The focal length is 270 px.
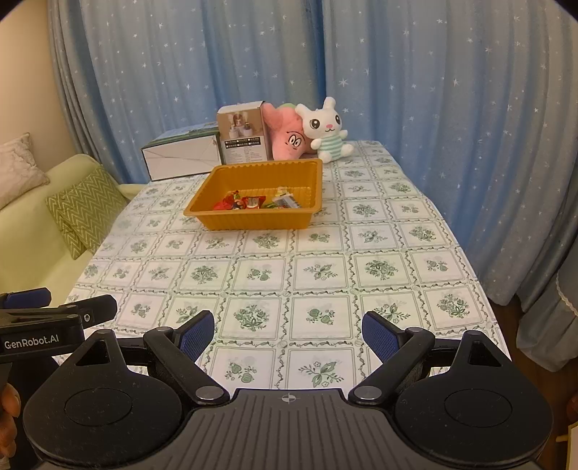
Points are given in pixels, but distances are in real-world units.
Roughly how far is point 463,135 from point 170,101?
1235 millimetres

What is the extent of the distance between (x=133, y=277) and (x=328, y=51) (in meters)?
0.87

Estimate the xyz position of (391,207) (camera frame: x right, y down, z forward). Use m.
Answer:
(0.226, -0.094, 0.560)

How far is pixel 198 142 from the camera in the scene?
0.74 metres

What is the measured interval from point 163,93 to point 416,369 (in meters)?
1.36

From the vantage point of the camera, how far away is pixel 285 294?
414 millimetres

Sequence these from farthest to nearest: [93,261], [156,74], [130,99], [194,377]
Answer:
[130,99] > [156,74] > [93,261] > [194,377]

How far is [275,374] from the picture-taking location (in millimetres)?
315

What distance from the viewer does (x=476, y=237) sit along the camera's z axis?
107.6 centimetres

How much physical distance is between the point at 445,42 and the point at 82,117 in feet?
6.15

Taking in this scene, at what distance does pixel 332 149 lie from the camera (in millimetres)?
733

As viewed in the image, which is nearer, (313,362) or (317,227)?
(313,362)

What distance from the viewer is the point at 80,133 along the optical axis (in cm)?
122.3

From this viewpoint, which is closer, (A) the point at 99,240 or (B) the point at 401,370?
(B) the point at 401,370

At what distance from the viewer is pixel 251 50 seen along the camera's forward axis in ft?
2.66

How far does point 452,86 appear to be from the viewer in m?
0.68

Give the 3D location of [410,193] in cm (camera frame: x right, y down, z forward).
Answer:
(29.1, -13.4, 58.9)
